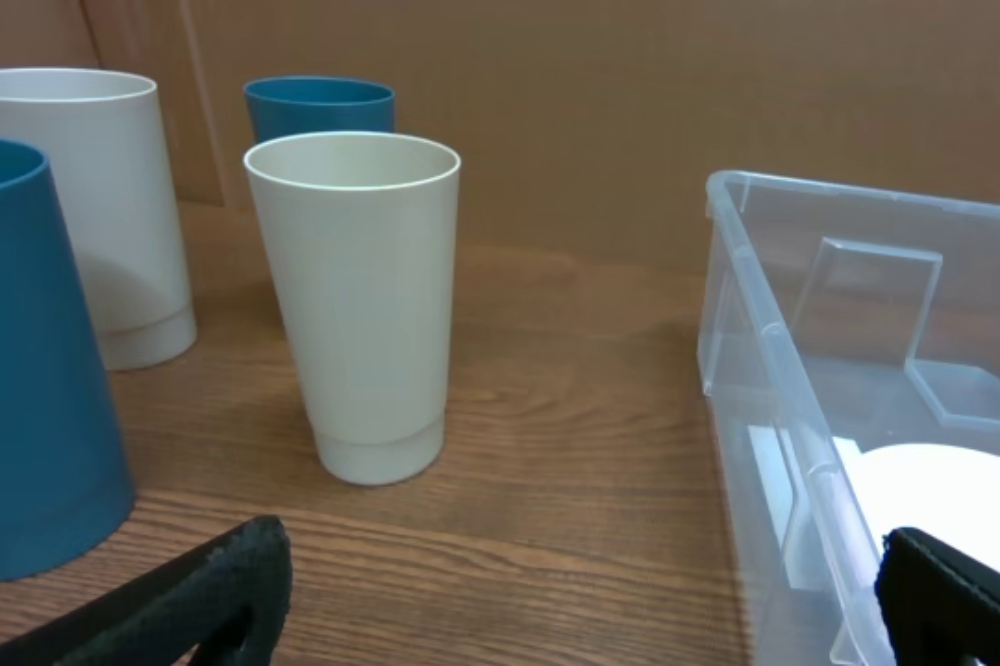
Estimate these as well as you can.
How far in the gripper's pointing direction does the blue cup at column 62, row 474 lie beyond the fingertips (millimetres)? around 126mm
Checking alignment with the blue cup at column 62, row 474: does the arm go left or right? left
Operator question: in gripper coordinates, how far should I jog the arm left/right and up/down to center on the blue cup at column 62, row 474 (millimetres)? 220mm left and 90mm down
